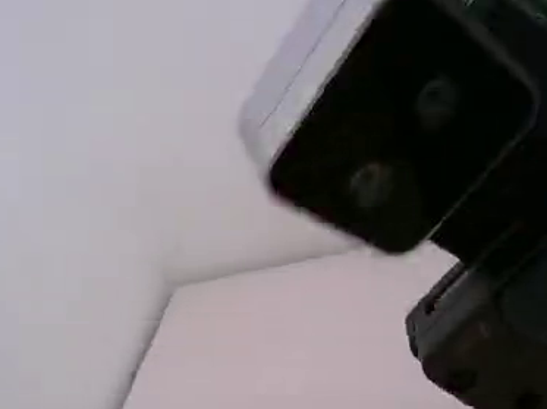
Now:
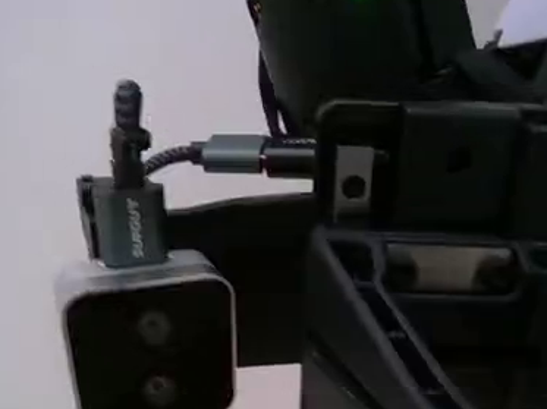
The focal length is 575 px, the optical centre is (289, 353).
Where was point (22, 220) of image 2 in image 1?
[87, 89]
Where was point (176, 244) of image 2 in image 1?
moved
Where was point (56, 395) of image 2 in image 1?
[94, 275]
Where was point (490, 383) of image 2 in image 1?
moved
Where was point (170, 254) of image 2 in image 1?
moved
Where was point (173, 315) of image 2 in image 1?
moved
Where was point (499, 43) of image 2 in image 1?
out of view
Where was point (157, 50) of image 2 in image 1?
out of view
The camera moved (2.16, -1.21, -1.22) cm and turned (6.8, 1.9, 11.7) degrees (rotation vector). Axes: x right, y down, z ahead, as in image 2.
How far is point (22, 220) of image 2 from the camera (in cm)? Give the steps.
Same point in image 1: (87, 89)
Lens distortion: small
Without the rotation = (87, 89) rotated by (-6.8, -1.9, -11.7) degrees = (33, 210)
Disparity in x = 33 - 22 = 11 px
Pixels from centre = 33 - 289 = -256 px
Depth = (focal length × move right - pixels from centre × move ahead) / disparity = (575 × 2.16 - (-256) × (-1.22)) / 11 = (1242 - 312.32) / 11 = 929.68 / 11 = 84.5 cm
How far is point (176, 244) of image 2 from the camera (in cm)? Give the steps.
Same point in image 1: it moved, so can't triangulate
Depth by eye ≈ 14.8 cm
